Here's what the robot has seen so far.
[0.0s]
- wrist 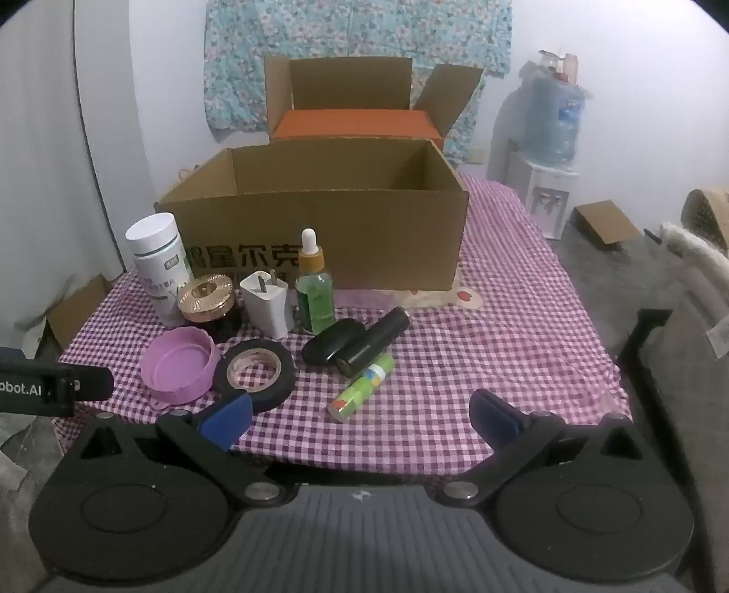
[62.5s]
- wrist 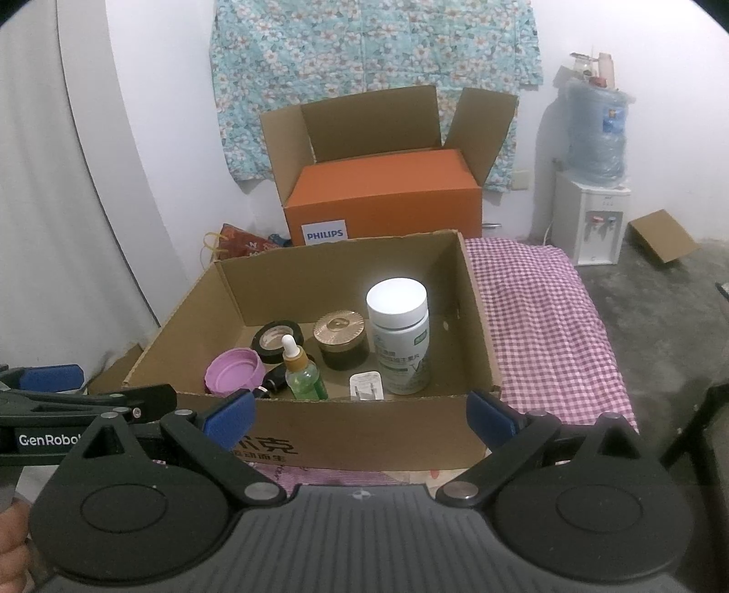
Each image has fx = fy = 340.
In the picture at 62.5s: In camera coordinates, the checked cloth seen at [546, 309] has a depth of 37.8 centimetres.
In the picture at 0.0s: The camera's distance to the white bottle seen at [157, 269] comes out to 26.4 centimetres.
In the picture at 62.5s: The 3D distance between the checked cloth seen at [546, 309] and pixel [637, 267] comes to 124.8 centimetres.
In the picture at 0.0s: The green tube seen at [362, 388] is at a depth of 24.2 centimetres.
